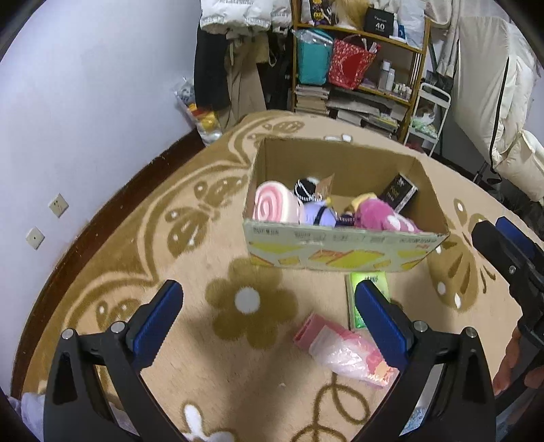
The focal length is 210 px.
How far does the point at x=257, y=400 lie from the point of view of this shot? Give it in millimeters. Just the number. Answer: 175
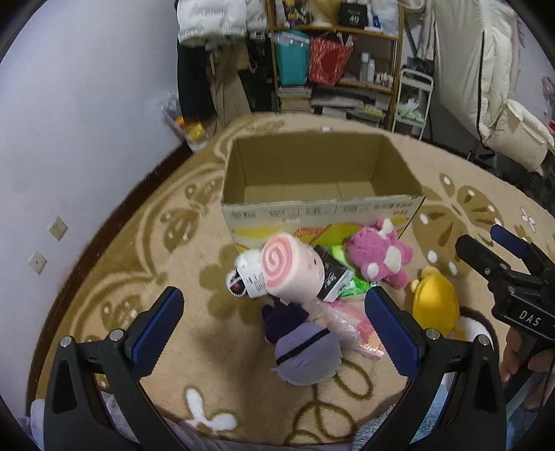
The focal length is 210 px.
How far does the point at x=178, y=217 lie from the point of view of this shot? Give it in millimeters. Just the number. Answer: 379
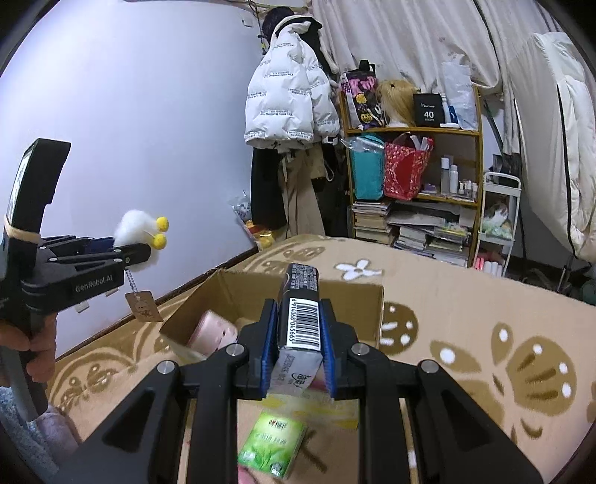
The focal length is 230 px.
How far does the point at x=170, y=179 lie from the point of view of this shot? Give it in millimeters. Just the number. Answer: 1038
